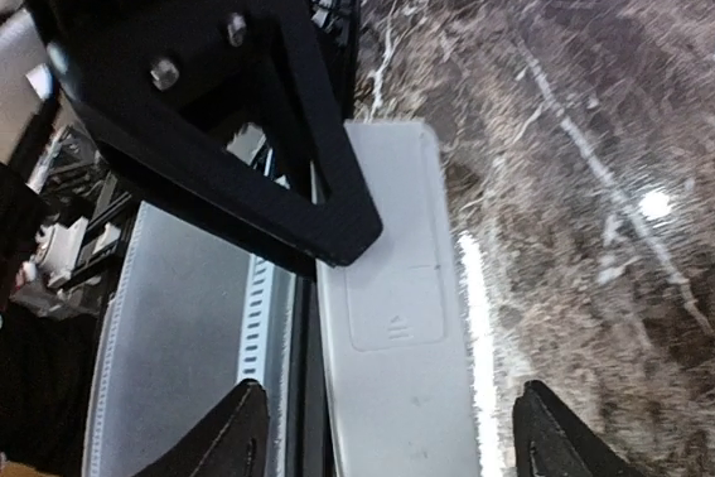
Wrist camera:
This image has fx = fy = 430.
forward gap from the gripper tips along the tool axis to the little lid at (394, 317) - 0.017 m
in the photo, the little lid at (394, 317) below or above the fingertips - above
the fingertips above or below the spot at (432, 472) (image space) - above
